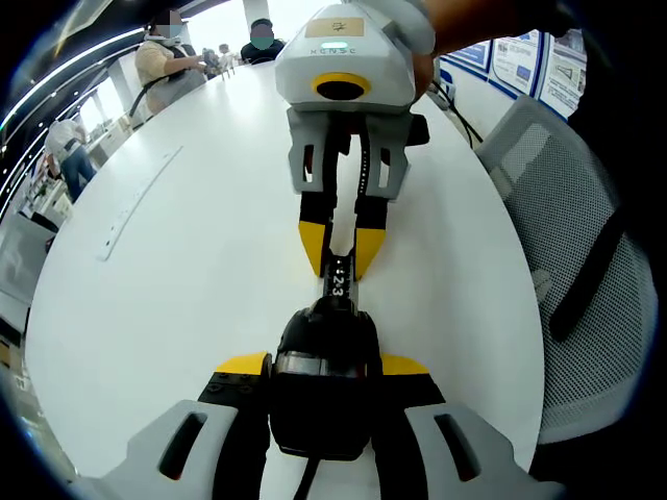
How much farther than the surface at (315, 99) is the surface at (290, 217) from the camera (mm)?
129
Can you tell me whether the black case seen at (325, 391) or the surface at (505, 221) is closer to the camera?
black case seen at (325, 391)
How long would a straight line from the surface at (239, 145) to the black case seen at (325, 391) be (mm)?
409
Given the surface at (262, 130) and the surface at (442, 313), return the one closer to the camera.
surface at (442, 313)
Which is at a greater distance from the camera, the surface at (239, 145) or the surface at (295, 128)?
surface at (239, 145)
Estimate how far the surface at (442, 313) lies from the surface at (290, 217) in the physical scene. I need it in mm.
184
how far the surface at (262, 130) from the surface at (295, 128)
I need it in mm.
280
